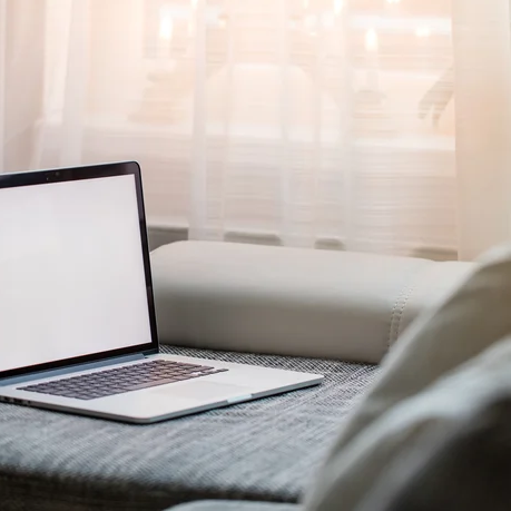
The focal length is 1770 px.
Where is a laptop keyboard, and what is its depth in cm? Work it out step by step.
Position in the image: (123, 380)
Edge pixels: (20, 389), (225, 369)
Apparent size = √((225 - 20)² + (389 - 369)²) = 206 px
Actual size ≈ 24.3 cm
Depth = focal length × actual size / apparent size = 1770 × 24.3 / 206 = 208.8 cm
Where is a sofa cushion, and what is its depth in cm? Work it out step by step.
Position in the image: (294, 298)
Edge pixels: (156, 296), (443, 298)
Apparent size = √((443 - 156)² + (298 - 296)²) = 287 px
Actual size ≈ 37.0 cm
Depth = focal length × actual size / apparent size = 1770 × 37.0 / 287 = 228.2 cm
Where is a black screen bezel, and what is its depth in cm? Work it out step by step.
Position in the image: (27, 182)
Edge pixels: (25, 373), (60, 168)
Apparent size = √((60 - 25)² + (373 - 168)²) = 208 px
Actual size ≈ 25.3 cm
Depth = focal length × actual size / apparent size = 1770 × 25.3 / 208 = 215.3 cm
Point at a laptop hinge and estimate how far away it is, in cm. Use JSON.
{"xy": [69, 370], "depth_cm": 213.0}
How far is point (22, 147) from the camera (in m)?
2.843
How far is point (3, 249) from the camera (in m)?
2.112
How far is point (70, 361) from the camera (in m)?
2.134
